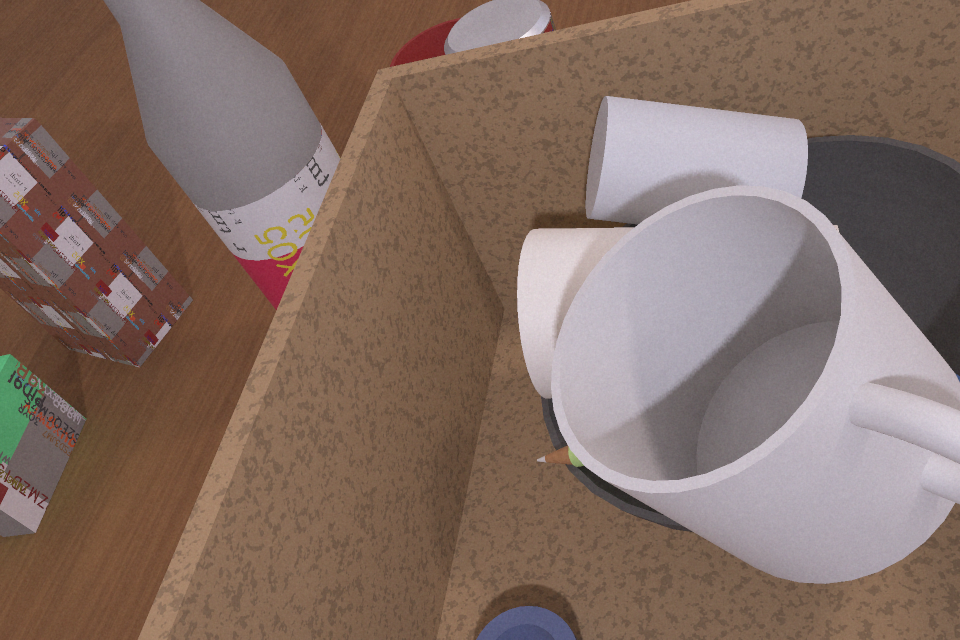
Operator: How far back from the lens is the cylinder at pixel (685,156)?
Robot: 326 millimeters.
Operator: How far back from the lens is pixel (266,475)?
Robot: 288 millimeters.
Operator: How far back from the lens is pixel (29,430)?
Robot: 545 millimeters.
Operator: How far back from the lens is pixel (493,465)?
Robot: 447 millimeters.
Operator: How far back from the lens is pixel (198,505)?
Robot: 268 millimeters.
